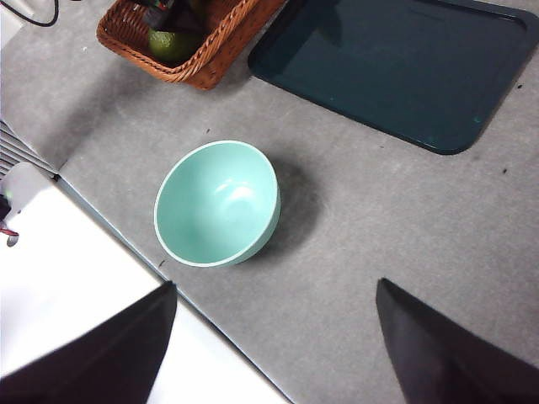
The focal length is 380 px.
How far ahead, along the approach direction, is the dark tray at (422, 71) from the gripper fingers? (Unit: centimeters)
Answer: 28.8 cm
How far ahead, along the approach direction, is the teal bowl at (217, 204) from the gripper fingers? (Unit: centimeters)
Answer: 25.8 cm
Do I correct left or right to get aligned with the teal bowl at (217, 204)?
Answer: left
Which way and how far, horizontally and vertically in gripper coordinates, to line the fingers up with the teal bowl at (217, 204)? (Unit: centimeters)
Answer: 6.1 cm left, then 7.2 cm down
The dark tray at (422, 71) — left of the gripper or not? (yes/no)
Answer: no
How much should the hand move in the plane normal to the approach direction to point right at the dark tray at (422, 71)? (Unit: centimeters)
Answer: 14.2 cm right, then 5.6 cm up
